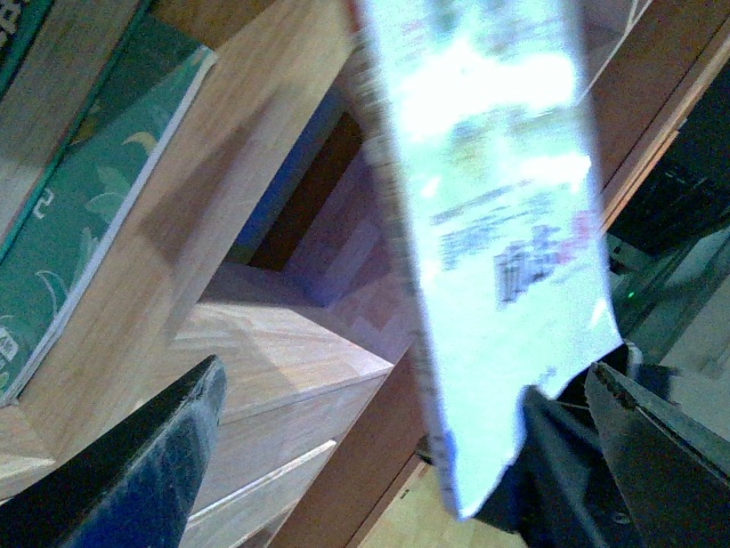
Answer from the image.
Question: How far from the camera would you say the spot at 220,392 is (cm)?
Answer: About 9.9 centimetres.

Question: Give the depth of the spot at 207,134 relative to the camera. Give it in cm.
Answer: About 22.2 centimetres.

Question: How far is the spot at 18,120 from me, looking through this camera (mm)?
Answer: About 225 millimetres.

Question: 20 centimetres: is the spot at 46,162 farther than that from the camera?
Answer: Yep.

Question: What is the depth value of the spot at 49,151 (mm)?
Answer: About 245 millimetres.

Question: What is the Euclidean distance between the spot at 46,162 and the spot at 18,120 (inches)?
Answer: About 1.0 inches.

